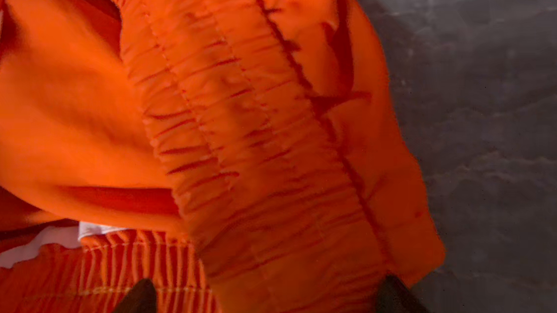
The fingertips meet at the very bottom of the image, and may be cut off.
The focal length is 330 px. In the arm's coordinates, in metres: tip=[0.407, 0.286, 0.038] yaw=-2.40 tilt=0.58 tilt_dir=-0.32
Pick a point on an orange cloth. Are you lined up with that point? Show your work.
Orange cloth: at (199, 118)
Spot straight below the gripper: (258, 299)
Gap right in the picture ≈ -0.014 m
Gap up in the picture ≈ 0.048 m
Picture right, in the arm's axes = (cos(yaw), sin(yaw)) = (cos(-2.40), sin(-2.40)) = (-0.737, -0.675)
Picture up, in the arm's axes = (-sin(yaw), cos(yaw)) = (0.675, -0.737)
Move = gap right × picture right + gap up × picture up = -0.014 × (-0.737, -0.675) + 0.048 × (0.675, -0.737) = (0.043, -0.026) m
Goal = tip + move = (0.407, 0.286) + (0.043, -0.026) = (0.450, 0.260) m
Distance to move = √(0.043² + (-0.026)²) = 0.050 m
Lined up (within 0.02 m)? 0.050 ≥ 0.02, so no
